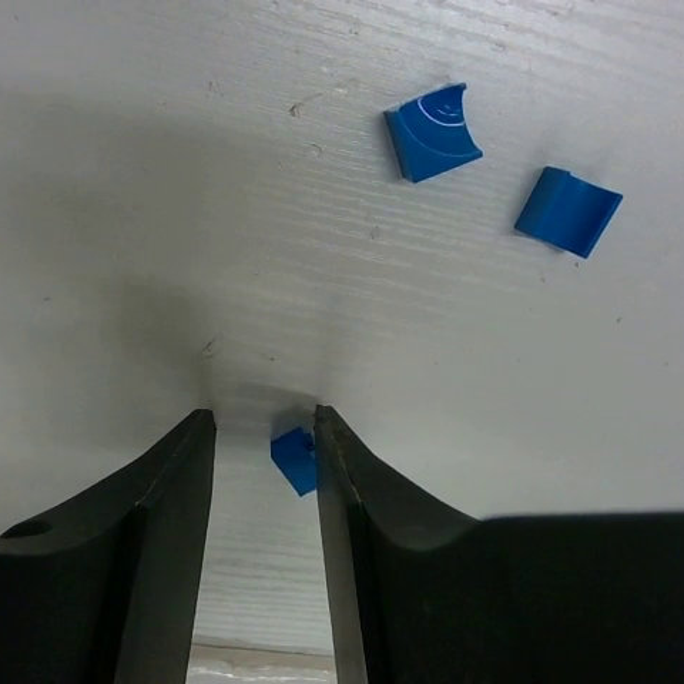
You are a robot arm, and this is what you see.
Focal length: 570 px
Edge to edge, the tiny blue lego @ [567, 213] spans two centimetres.
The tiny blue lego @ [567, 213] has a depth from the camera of thirteen centimetres.
